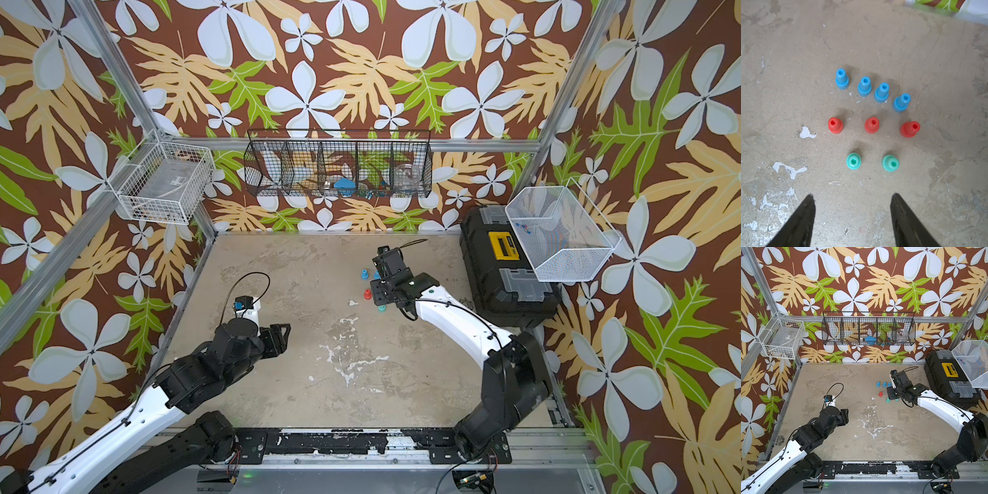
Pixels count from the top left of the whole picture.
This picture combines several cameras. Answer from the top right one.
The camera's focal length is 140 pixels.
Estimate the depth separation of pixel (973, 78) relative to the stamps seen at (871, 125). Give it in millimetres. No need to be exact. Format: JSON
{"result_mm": 80}

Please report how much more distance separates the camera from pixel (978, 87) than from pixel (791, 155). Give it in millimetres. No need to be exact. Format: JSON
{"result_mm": 64}

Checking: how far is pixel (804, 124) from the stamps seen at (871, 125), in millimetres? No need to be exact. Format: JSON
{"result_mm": 129}

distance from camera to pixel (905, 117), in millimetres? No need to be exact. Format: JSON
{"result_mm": 277}

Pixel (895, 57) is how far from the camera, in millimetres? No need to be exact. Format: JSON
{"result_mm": 303}

